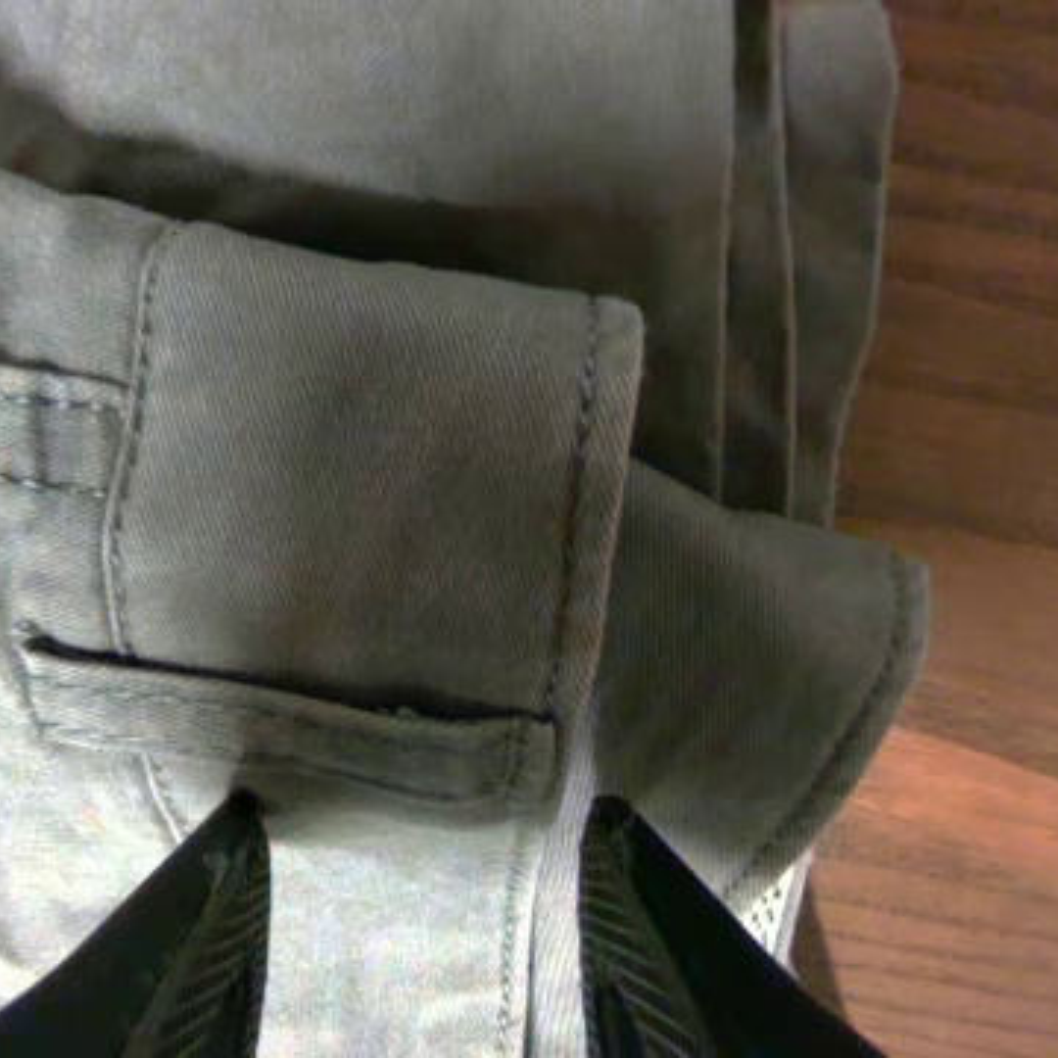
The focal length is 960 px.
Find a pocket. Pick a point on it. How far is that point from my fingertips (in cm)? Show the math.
Where the fingertips would meet: pixel (424, 875), depth ≈ 9.5 cm
Pocket: pixel (104, 703), depth ≈ 9.0 cm
Forward = object depth - fingertip depth = 9.0 - 9.5 = -0.5 cm
Right of the fingertips ≈ -3.0 cm
Down from the fingertips ≈ -1.8 cm
Total distance = √(forward² + right² + down²) = √((-0.5)² + (-3.0)² + (-1.8)²) = 3.5 cm
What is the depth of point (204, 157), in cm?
9.5
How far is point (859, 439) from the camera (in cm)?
11.9
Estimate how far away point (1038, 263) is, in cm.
11.2
